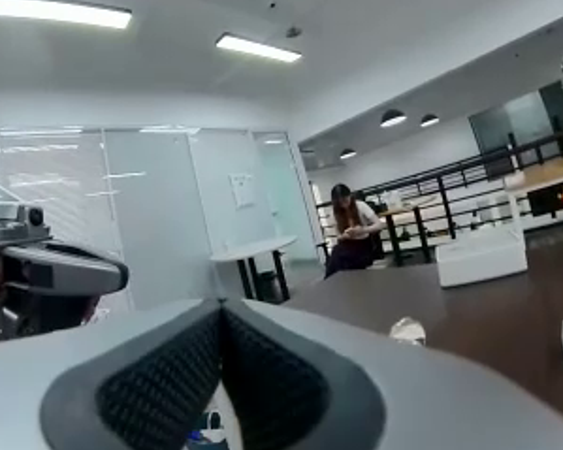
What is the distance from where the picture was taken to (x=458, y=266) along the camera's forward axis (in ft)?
2.766

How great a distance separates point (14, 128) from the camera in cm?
194.5

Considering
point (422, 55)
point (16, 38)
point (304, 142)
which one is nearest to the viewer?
point (16, 38)

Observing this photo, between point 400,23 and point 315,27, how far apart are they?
126.6cm

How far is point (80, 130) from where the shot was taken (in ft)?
8.025

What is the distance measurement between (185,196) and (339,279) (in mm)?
2515

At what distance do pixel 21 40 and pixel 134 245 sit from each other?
271.2 centimetres

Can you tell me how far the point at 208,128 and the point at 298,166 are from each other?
183.1cm

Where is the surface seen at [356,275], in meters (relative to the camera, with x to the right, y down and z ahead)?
(0.329, 0.224, 1.287)

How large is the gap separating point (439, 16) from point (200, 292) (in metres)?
4.592

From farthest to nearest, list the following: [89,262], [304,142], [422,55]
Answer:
[304,142]
[422,55]
[89,262]

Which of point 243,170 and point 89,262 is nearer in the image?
point 89,262

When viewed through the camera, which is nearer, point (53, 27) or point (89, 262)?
point (89, 262)

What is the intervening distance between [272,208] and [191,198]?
1387 mm

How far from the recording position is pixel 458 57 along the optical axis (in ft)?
10.026

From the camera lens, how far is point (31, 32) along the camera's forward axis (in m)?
1.858

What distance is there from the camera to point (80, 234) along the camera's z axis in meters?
2.410

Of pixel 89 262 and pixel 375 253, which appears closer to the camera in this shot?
pixel 89 262

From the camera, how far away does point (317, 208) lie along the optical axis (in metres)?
5.133

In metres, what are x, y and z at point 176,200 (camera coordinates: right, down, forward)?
(-1.236, -0.265, 3.211)

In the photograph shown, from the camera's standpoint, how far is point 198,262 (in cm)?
334.8

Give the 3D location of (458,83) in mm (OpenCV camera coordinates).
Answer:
(4011, -2849, 5477)

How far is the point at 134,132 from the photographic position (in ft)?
9.519
